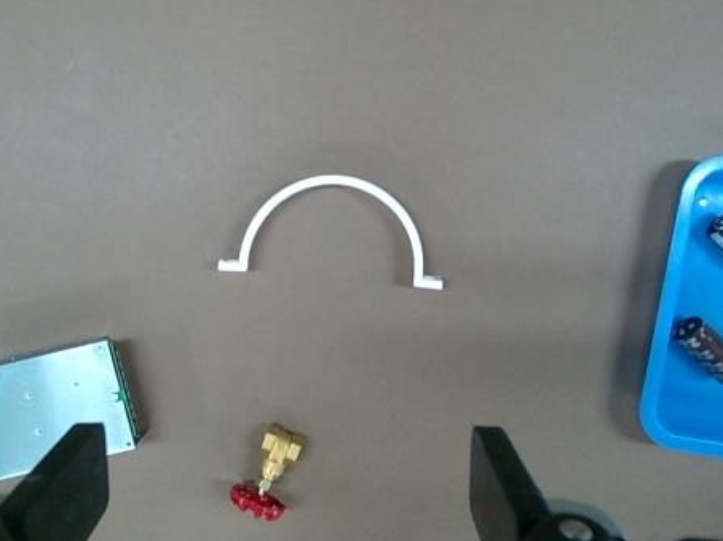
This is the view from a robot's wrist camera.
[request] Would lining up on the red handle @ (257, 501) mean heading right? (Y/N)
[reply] N
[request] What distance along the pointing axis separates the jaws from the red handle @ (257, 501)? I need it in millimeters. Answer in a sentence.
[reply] The fingertips would draw level with the red handle @ (257, 501) after a forward move of 361mm.
